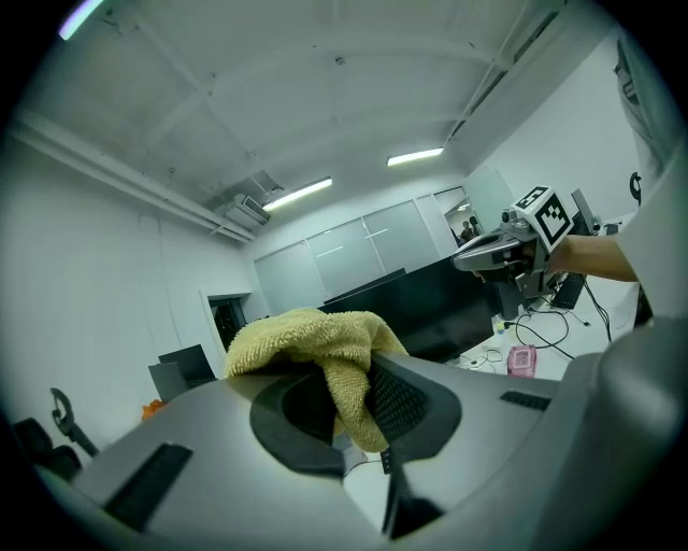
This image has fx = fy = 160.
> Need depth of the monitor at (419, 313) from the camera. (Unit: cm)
Roughly 52.4 cm from the viewpoint.
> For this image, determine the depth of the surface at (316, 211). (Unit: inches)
The surface at (316, 211) sits about 123.5 in away.
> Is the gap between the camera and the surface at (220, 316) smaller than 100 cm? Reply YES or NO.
NO.
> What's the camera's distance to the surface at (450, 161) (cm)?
Around 320.4 cm.
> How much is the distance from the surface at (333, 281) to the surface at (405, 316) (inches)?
It's about 100.6 in.
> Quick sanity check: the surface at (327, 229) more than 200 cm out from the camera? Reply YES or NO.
YES.
